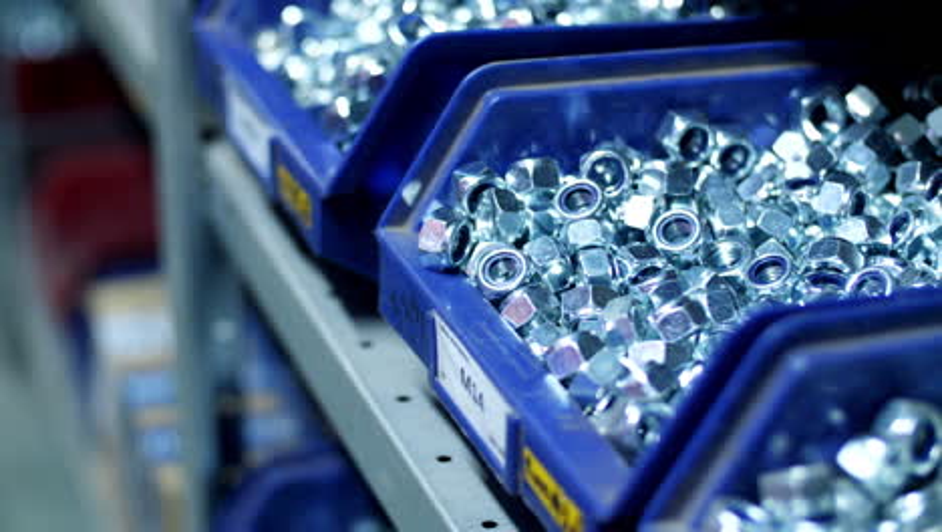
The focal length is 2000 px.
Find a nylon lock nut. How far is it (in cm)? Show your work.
Pixel: (445, 240)
Endpoints: (439, 271), (449, 208)
Apparent size = √((449 − 439)² + (271 − 208)²) = 64 px
Real size ≈ 2.2 cm
Distance from the camera = focal length × real size / apparent size = 2000 × 2.2 / 64 = 68.8 cm
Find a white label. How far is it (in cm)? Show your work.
Pixel: (472, 393)
Endpoints: (435, 317), (506, 458)
Apparent size = √((506 − 435)² + (458 − 317)²) = 158 px
Real size ≈ 5.1 cm
Distance from the camera = focal length × real size / apparent size = 2000 × 5.1 / 158 = 64.6 cm
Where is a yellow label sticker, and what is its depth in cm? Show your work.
Pixel: (294, 196)
Endpoints: (278, 166), (310, 226)
Apparent size = √((310 − 278)² + (226 − 166)²) = 68 px
Real size ≈ 2.7 cm
Distance from the camera = focal length × real size / apparent size = 2000 × 2.7 / 68 = 79.4 cm
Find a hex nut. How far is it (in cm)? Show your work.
Pixel: (798, 490)
Endpoints: (759, 492), (832, 488)
Apparent size = √((832 − 759)² + (492 − 488)²) = 73 px
Real size ≈ 2.0 cm
Distance from the camera = focal length × real size / apparent size = 2000 × 2.0 / 73 = 54.8 cm
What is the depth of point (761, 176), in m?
0.732
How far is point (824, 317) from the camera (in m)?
0.549
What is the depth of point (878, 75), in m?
0.764
